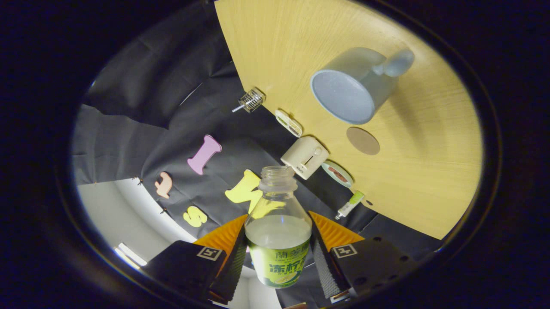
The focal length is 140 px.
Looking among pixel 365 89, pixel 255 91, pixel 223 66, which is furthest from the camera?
pixel 223 66

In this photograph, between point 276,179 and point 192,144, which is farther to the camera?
point 192,144

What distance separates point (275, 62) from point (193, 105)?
796 millimetres

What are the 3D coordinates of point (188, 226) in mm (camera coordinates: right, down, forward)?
(-864, 764, 941)

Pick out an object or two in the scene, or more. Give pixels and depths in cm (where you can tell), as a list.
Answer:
- cup (352, 88): 9.9 cm
- bottle (278, 231): 9.1 cm
- round coaster (362, 140): 32.0 cm
- counter (429, 172)

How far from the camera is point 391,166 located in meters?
0.288

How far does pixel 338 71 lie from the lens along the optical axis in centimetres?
9.1

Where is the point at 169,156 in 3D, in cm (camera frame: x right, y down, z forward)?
(-87.9, -0.5, 85.1)

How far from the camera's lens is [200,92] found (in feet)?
2.534

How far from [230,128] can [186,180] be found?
59.0cm

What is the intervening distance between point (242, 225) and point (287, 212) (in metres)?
0.046

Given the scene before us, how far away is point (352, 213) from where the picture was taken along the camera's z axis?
90.2cm

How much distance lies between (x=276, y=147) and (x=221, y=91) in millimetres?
593

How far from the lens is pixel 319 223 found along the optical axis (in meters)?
0.107

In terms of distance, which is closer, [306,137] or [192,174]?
[306,137]

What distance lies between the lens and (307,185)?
866 millimetres

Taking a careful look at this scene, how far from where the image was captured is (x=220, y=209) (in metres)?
0.922

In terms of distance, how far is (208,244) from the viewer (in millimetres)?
70
